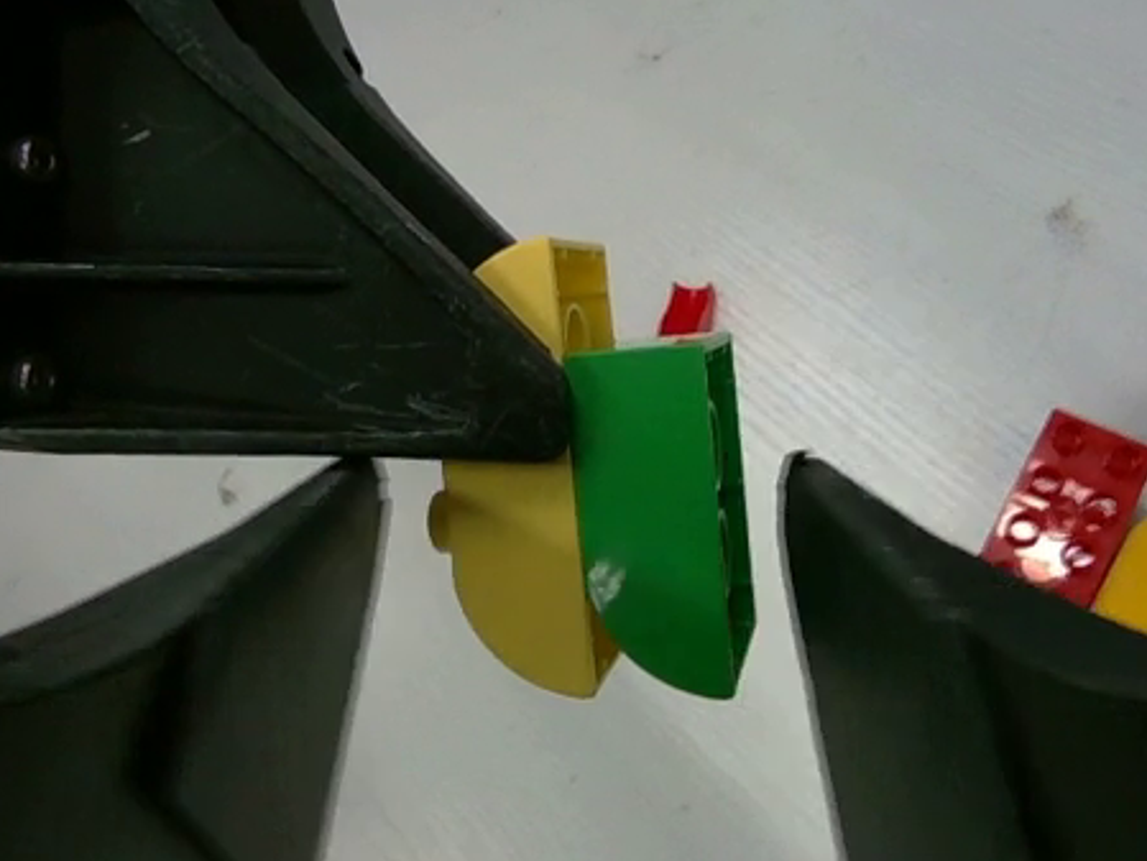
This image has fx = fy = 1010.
Query: Does the green brick @ (x=655, y=404) have to move farther from or closer to the camera to get to the small red curved lego @ (x=683, y=315)?
Result: Farther.
Query: Would the robot find the green brick @ (x=655, y=404) too wide for its fingers, which open to 0.9 cm?
Result: Yep.
